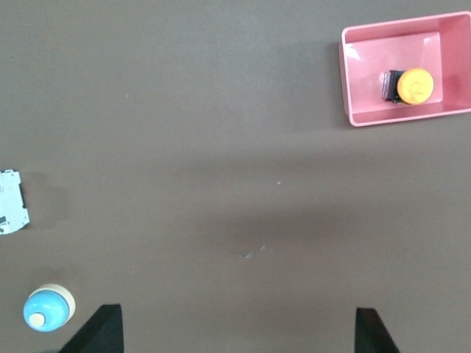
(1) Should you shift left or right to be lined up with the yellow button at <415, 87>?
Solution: right
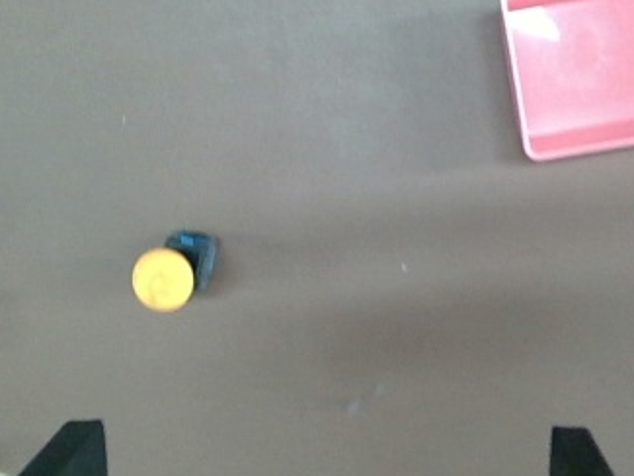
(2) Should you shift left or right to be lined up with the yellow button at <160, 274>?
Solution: left
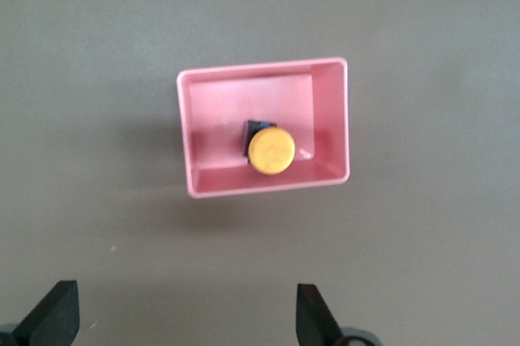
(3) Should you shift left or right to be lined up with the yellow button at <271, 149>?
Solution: right
